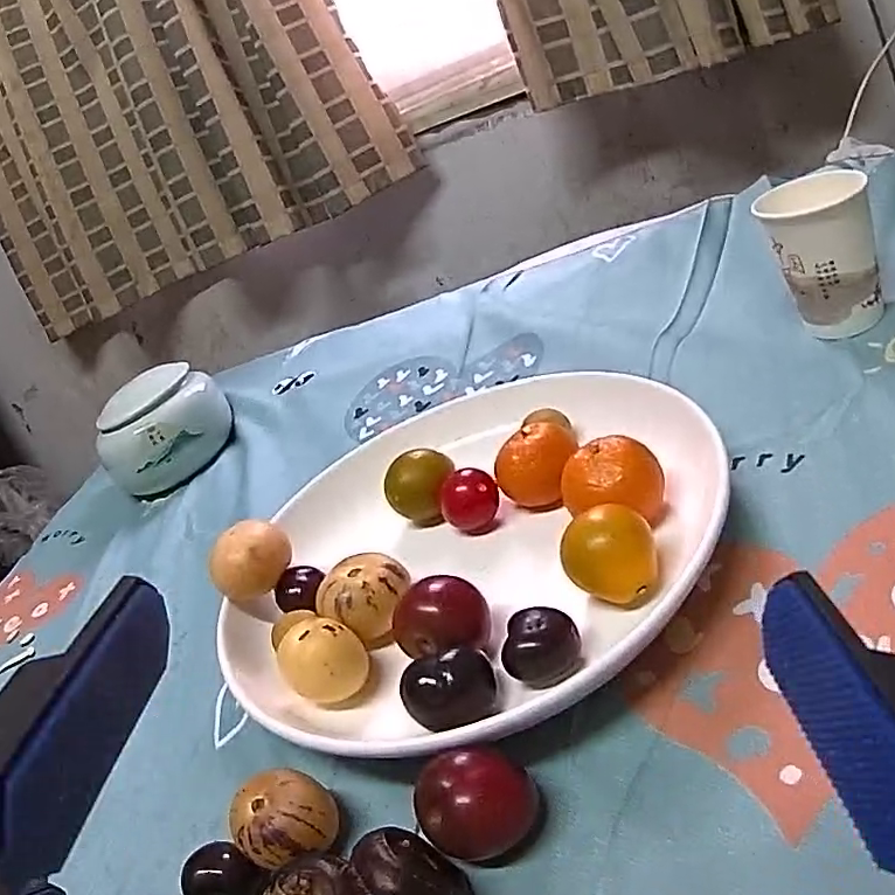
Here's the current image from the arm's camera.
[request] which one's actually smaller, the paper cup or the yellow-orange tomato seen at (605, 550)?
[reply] The yellow-orange tomato.
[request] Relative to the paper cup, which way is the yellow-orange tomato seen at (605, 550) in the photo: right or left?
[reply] Left.
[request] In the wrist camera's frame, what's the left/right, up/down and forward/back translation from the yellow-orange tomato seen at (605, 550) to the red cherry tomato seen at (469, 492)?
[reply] Left: 0.053 metres, up: 0.009 metres and forward: 0.089 metres.
